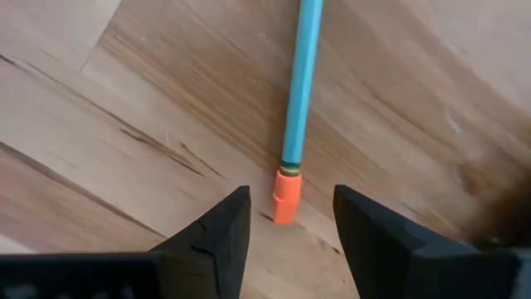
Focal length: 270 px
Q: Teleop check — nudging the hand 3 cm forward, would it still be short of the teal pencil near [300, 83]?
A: No
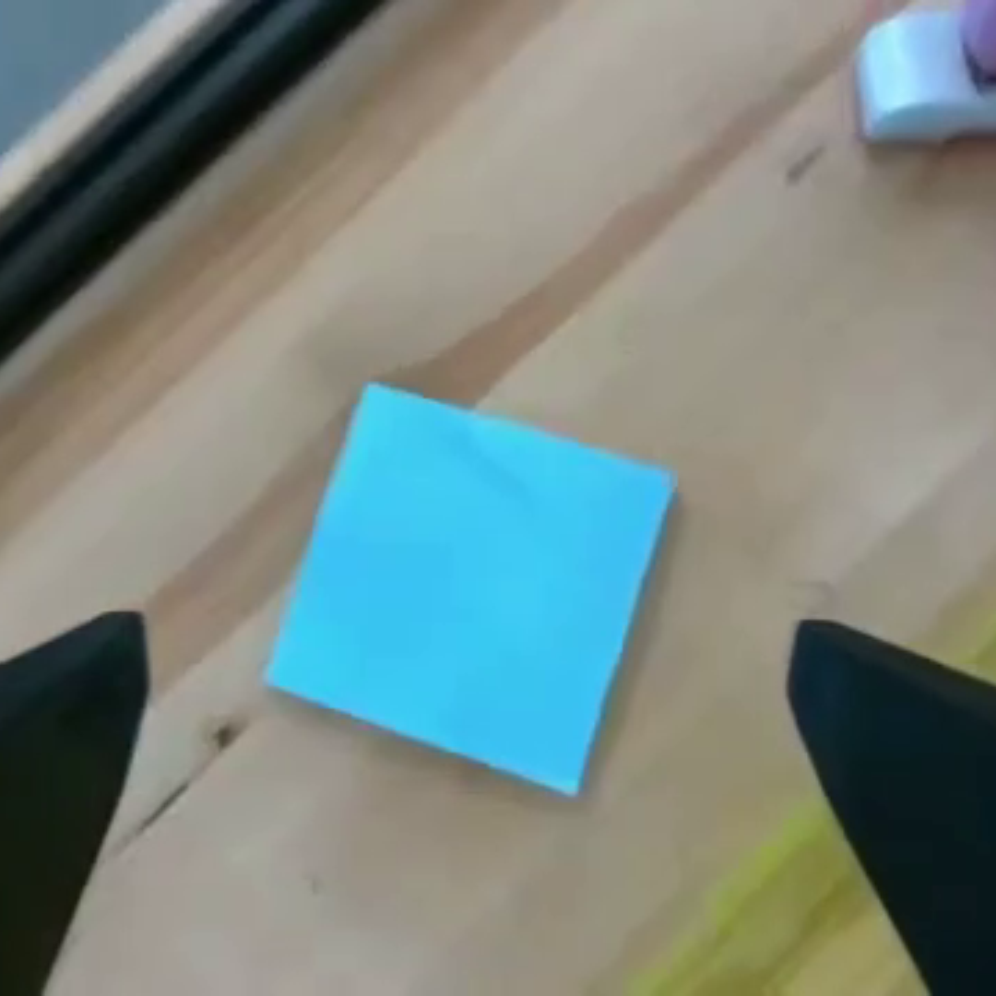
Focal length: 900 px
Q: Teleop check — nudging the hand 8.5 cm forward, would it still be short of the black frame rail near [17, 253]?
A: Yes
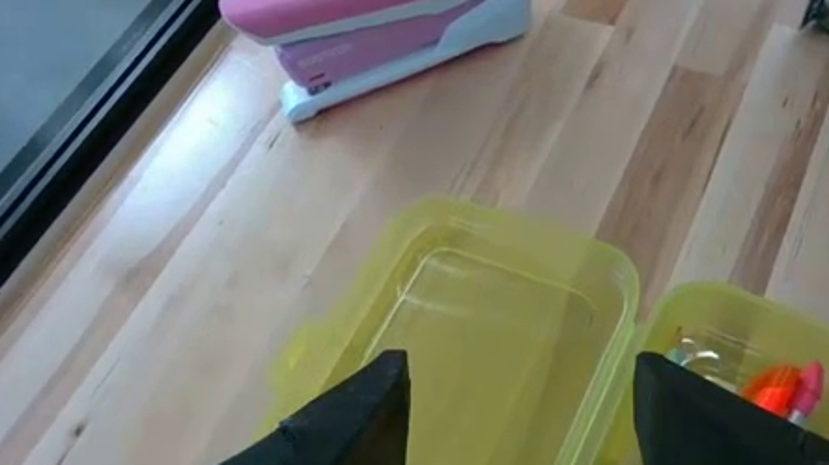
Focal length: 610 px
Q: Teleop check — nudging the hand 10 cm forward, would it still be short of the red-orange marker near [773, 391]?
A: Yes
